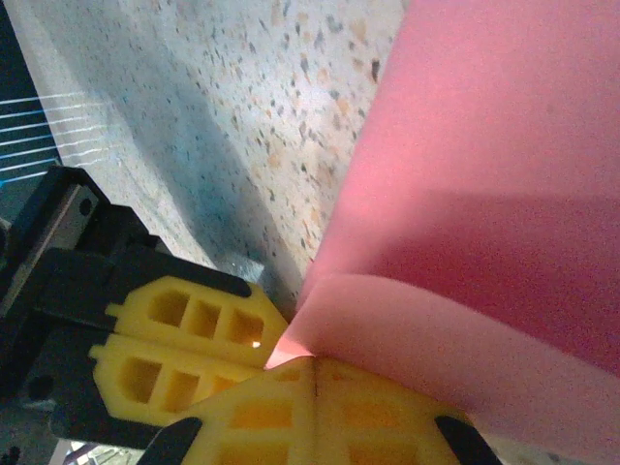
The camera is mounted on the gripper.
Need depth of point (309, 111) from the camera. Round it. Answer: 9 cm
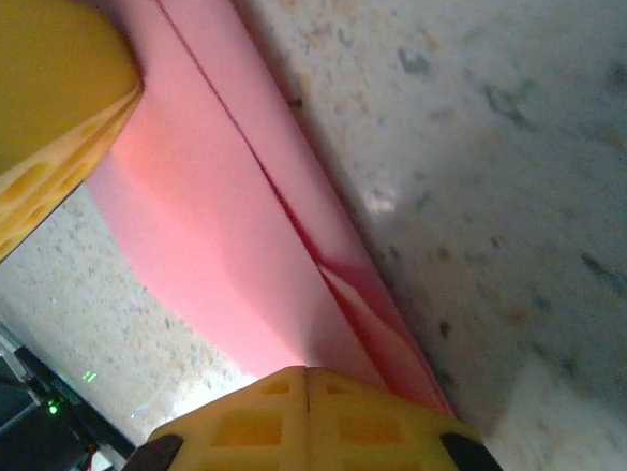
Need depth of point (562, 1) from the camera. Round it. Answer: 4 cm
